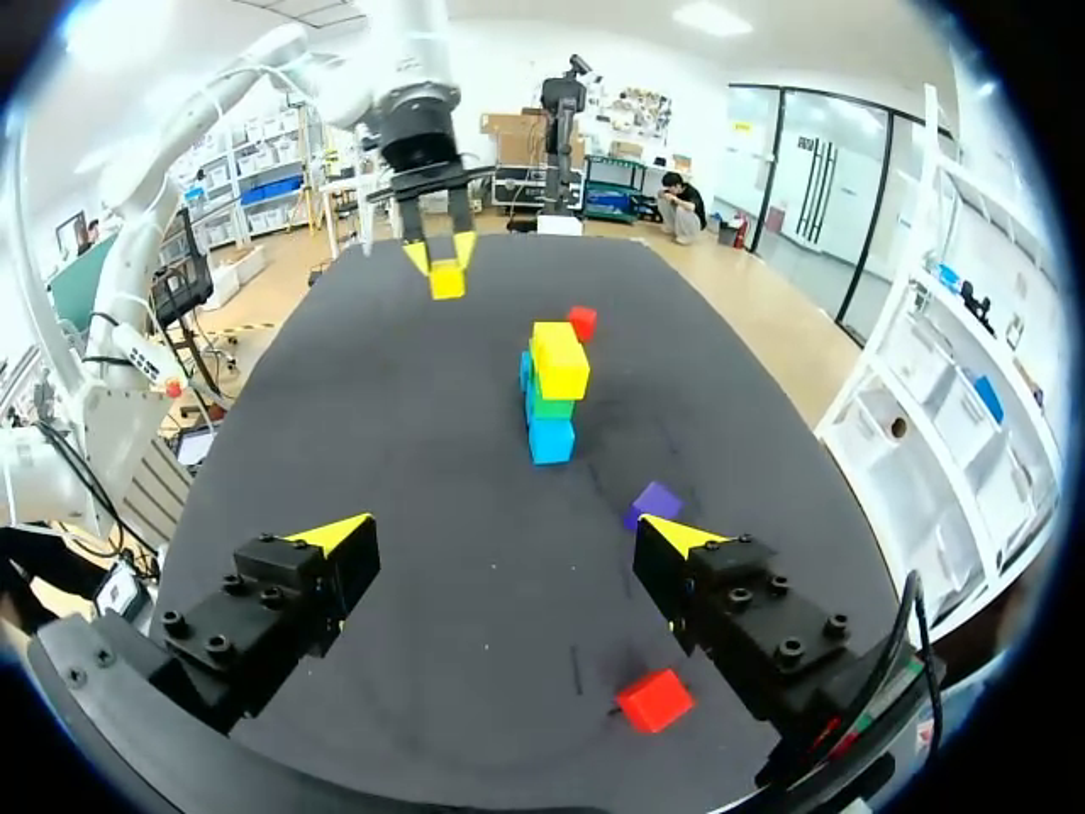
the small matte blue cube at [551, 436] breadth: 1.4 in.
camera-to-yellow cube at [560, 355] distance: 9.9 in.
